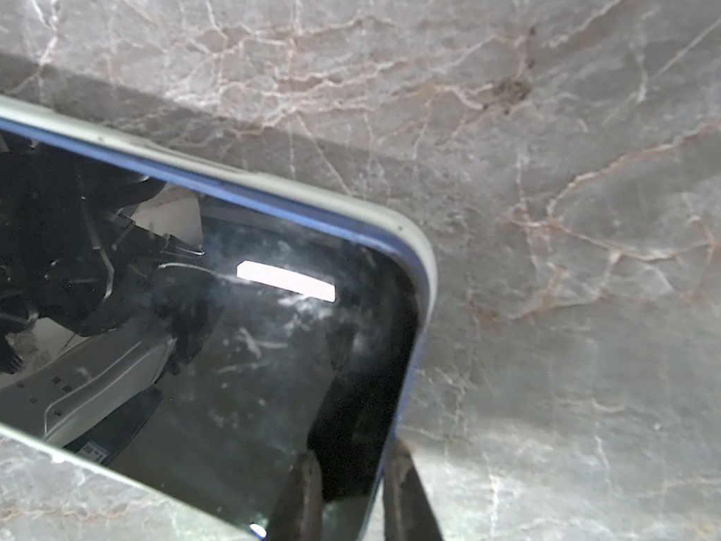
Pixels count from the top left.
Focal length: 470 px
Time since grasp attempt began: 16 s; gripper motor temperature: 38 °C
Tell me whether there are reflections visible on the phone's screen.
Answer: Yes, there are reflections.
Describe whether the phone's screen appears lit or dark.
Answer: The screen appears dark, as if it is switched off.
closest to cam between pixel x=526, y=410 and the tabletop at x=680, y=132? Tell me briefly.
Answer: The tabletop at x=680, y=132.
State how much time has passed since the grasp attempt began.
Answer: 16 s have passed since the grasp attempt began.
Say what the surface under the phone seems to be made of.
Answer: It seems to be made of grey veined marble or a similar stone.
